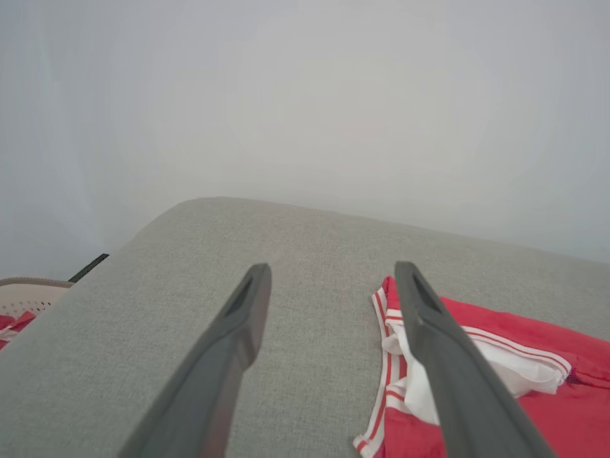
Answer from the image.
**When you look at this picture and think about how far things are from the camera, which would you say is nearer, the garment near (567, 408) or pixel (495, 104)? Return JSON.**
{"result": "garment near (567, 408)"}

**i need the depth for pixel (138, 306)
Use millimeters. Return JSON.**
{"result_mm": 325}

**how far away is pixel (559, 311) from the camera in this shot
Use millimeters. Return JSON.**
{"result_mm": 335}

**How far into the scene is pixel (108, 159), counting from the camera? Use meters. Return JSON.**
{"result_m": 0.760}

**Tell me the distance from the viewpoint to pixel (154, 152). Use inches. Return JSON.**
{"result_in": 28.6}

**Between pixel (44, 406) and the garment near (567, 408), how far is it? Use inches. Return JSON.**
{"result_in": 16.1}

